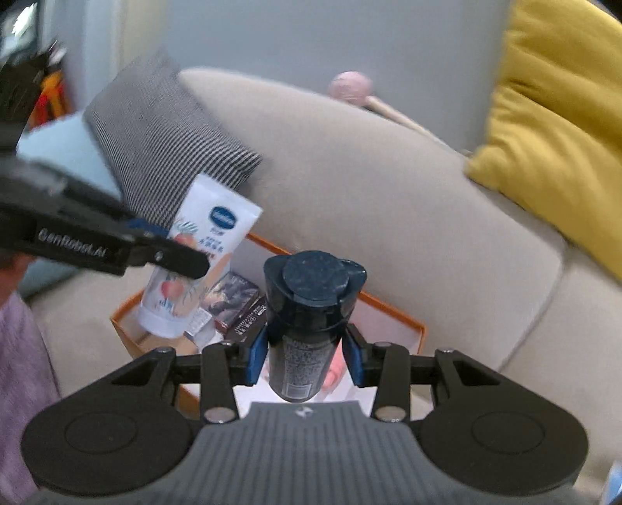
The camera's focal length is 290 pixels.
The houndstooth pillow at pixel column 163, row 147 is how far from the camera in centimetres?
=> Approx. 36.1 centimeters
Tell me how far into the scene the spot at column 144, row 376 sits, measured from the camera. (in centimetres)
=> Approx. 7.3 centimeters
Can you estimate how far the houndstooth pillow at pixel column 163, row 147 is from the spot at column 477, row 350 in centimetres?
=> Approx. 49.2 centimeters
